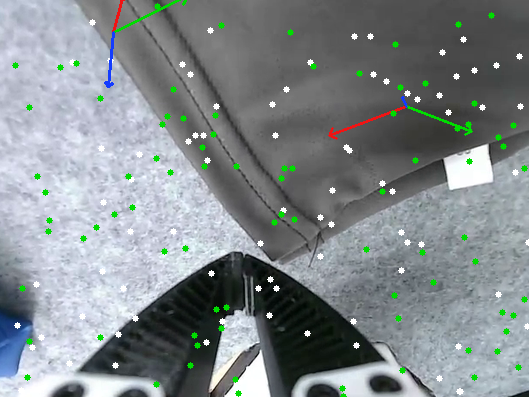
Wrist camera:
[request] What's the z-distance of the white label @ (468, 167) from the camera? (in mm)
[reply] 145 millimeters
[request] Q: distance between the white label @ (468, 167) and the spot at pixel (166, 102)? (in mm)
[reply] 109 millimeters
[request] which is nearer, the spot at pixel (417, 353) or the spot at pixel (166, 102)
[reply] the spot at pixel (166, 102)
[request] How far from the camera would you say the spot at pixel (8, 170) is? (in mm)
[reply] 138 millimeters
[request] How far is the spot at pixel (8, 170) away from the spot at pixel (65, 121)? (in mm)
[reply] 30 millimeters
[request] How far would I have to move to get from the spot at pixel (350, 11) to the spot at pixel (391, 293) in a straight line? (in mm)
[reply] 122 millimeters
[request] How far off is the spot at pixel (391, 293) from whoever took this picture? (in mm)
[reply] 182 millimeters
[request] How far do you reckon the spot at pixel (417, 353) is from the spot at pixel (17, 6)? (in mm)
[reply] 222 millimeters
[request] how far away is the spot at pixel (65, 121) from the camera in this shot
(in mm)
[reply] 129 millimeters
